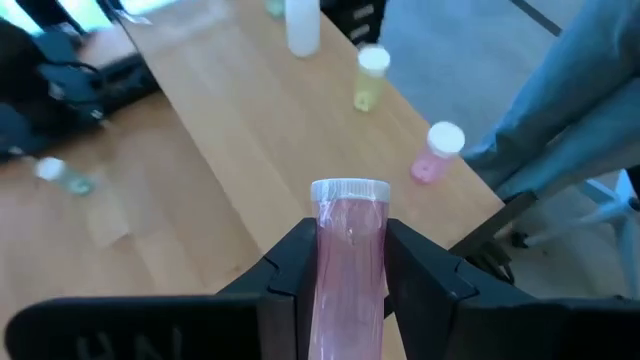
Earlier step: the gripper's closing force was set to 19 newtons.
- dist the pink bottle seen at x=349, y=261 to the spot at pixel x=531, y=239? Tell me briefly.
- The pink bottle seen at x=349, y=261 and the spot at pixel x=531, y=239 are 53 inches apart.
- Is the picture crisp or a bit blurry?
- A bit blurry.
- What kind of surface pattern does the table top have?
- The table top has a light brown wood grain.
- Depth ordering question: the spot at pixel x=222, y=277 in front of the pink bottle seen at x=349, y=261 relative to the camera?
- No
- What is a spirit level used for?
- A spirit level is used to check whether a surface is perfectly horizontal or vertical.
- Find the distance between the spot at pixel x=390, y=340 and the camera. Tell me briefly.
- In camera coordinates, the spot at pixel x=390, y=340 has a depth of 10 inches.
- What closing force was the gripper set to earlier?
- 19 newtons.
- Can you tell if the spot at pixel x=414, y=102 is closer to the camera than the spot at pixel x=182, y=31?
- No
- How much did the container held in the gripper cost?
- The photo can't tell me that.
